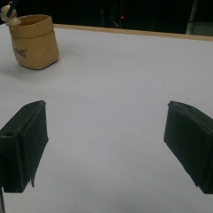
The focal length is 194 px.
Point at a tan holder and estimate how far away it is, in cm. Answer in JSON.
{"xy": [33, 41], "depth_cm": 31.1}
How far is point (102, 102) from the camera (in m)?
0.246
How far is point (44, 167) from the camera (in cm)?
17.6
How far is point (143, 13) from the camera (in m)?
1.629
